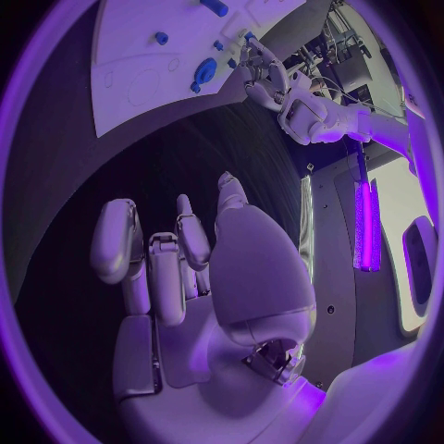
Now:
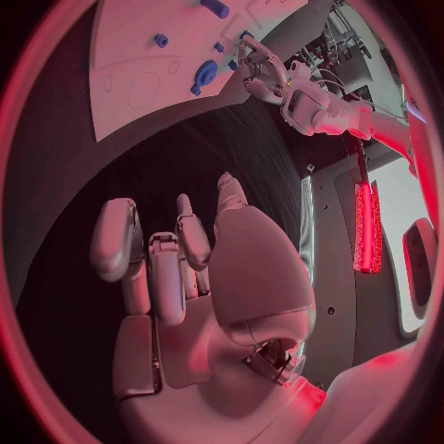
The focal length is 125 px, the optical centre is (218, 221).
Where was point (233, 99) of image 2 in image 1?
[232, 97]
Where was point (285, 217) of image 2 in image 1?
[285, 216]
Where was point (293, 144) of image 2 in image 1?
[293, 144]
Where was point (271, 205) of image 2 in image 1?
[271, 204]
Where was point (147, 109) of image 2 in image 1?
[147, 106]
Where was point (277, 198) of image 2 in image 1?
[277, 197]
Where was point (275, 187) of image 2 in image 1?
[274, 186]
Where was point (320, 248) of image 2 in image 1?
[320, 247]
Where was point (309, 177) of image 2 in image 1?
[309, 176]
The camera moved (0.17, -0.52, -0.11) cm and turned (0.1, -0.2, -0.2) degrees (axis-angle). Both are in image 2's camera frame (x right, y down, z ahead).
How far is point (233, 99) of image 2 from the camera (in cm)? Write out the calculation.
Match in image 1: (232, 97)
Lens distortion: small
Corrected for the turn = (232, 97) rotated by (-0.1, 0.2, 0.2) degrees = (233, 97)
Disparity in y = 97 − 99 = -2 px, too small to triangulate
Depth ≈ 50.9 cm
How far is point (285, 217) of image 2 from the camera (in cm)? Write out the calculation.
Match in image 1: (285, 216)
Lens distortion: too large to triangulate
Depth ≈ 139.2 cm
